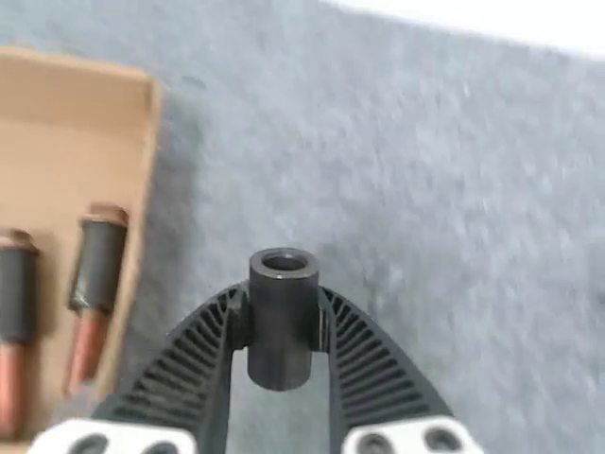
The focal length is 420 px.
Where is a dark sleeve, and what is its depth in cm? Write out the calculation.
Position in the image: (282, 326)
Edges: (282, 248), (285, 391)
Apparent size = √((285 - 282)² + (391 - 248)²) = 143 px
True size ≈ 3.9 cm
Distance from the camera = focal length × true size / apparent size = 420 × 3.9 / 143 = 11.5 cm
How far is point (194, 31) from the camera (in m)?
0.28
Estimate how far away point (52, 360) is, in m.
0.16
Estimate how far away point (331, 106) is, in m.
0.27
